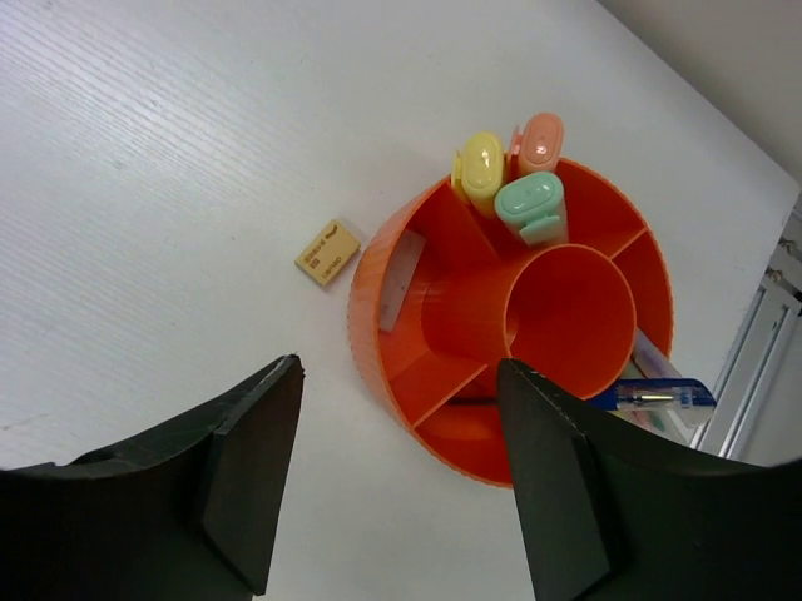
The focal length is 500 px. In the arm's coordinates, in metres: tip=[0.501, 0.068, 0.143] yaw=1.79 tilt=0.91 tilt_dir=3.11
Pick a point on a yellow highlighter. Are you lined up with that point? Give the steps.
Yellow highlighter: at (478, 172)
Going straight down, the gripper lands at: (325, 339)
Offset right in the image ≈ 0.034 m
Offset up in the image ≈ 0.065 m
Image right, in the arm's axes = (cos(yaw), sin(yaw)) = (cos(1.79), sin(1.79)) = (-0.217, 0.976)
Image up, in the arm's axes = (-sin(yaw), cos(yaw)) = (-0.976, -0.217)
Move = offset right × image right + offset up × image up = 0.034 × (-0.217, 0.976) + 0.065 × (-0.976, -0.217) = (-0.071, 0.019) m
New position = tip + move = (0.501, 0.068) + (-0.071, 0.019) = (0.430, 0.087) m
Length of the move = √((-0.071)² + 0.019²) = 0.073 m
Lined up (within 0.02 m)? 0.073 ≥ 0.02, so no
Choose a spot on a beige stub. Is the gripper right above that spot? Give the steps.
Beige stub: at (332, 247)
Going straight down, the gripper lands at: (325, 339)
Offset right in the image ≈ 0.003 m
Offset up in the image ≈ 0.052 m
Image right, in the arm's axes = (cos(yaw), sin(yaw)) = (cos(1.79), sin(1.79)) = (-0.217, 0.976)
Image up, in the arm's axes = (-sin(yaw), cos(yaw)) = (-0.976, -0.217)
Move = offset right × image right + offset up × image up = 0.003 × (-0.217, 0.976) + 0.052 × (-0.976, -0.217) = (-0.051, -0.008) m
New position = tip + move = (0.501, 0.068) + (-0.051, -0.008) = (0.450, 0.060) m
Length of the move = √((-0.051)² + (-0.008)²) = 0.052 m
Lined up (within 0.02 m)? 0.052 ≥ 0.02, so no
